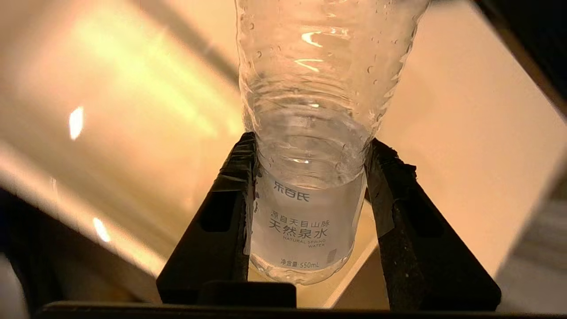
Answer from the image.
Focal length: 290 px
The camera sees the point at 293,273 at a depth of 0.142 m.
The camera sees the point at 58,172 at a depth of 0.293 m.
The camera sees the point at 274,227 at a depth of 0.133 m.
